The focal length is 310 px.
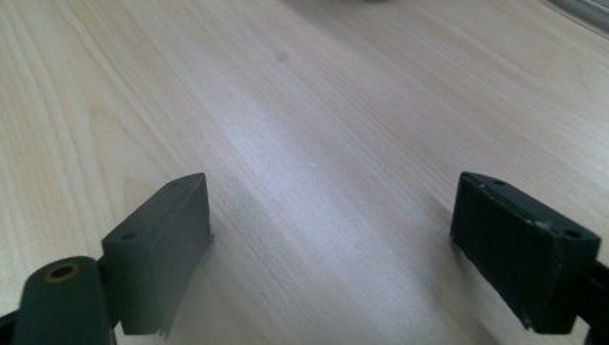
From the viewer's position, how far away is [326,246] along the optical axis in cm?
10.0

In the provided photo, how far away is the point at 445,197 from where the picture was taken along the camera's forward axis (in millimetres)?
107

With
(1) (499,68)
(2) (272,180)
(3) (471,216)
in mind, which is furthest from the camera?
(1) (499,68)

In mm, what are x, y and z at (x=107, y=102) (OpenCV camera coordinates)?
(-83, -29, 131)

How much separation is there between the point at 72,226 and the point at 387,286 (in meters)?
0.10

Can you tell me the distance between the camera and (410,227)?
0.335 feet

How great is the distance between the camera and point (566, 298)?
2.45 inches

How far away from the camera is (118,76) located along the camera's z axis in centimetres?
13.8

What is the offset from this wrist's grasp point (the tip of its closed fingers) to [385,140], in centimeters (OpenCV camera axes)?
(2.2, -1.9, 0.7)

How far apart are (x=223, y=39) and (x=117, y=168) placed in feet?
0.25

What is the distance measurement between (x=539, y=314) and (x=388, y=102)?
87 millimetres

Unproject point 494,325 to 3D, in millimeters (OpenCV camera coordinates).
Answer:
(54, 44, 88)

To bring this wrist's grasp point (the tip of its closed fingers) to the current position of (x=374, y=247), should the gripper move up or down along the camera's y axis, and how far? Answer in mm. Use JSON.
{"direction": "down", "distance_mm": 18}

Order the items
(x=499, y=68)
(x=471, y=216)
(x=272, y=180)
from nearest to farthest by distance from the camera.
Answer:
(x=471, y=216), (x=272, y=180), (x=499, y=68)

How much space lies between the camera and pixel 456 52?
141 mm

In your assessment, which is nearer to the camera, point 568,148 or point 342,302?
point 342,302

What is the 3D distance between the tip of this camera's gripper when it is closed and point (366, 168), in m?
0.02

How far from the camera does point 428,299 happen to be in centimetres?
9.1

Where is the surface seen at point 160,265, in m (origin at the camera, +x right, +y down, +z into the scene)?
(-0.028, 0.018, 0.061)

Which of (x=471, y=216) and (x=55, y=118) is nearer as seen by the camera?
(x=471, y=216)

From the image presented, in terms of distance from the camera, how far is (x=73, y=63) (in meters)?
0.14

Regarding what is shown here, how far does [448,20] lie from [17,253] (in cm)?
19.9

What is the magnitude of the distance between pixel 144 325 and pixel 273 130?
3.12 inches

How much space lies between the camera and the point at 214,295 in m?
0.09

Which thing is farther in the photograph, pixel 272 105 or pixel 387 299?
pixel 272 105

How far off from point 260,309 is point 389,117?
85 millimetres

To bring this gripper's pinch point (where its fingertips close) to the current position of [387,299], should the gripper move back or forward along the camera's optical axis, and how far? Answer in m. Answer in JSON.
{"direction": "back", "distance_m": 0.021}
